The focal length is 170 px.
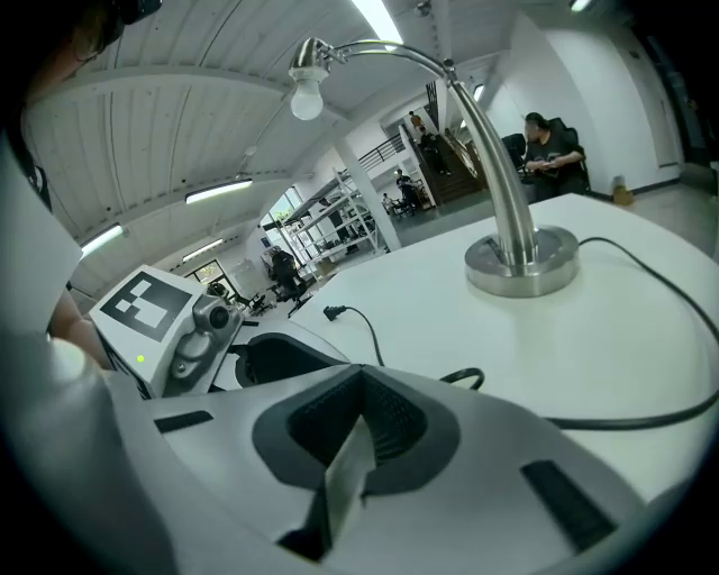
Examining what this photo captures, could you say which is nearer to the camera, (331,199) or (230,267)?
(331,199)

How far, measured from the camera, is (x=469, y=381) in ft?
0.344

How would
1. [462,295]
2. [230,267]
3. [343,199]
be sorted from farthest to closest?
[230,267], [343,199], [462,295]

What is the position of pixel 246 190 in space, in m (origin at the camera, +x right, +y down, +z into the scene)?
(-2.639, -2.173, 3.124)

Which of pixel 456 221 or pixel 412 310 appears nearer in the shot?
pixel 412 310

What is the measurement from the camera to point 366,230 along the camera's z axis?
302.0 centimetres

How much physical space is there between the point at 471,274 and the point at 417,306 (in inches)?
3.27

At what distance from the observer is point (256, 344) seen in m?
0.130

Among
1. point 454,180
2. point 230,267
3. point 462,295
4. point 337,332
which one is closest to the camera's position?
point 462,295

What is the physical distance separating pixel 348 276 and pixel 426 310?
0.388 m

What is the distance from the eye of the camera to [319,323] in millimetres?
346

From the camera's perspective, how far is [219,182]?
221.4 cm

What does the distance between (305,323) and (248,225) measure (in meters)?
6.413

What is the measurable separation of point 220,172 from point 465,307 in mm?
3670

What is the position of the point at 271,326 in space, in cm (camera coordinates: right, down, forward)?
(-8.8, 4.0, 15.0)

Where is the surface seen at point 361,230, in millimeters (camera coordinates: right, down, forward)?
(-24, -1178, 3544)

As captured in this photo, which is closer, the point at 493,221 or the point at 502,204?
the point at 502,204

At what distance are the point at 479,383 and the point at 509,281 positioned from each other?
0.120 meters

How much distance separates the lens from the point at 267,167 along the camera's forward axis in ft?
9.402

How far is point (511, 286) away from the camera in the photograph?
0.145 meters

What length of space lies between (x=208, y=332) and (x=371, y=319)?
20.5 centimetres

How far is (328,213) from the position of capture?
368.1cm

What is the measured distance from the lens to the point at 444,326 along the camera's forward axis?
0.167m
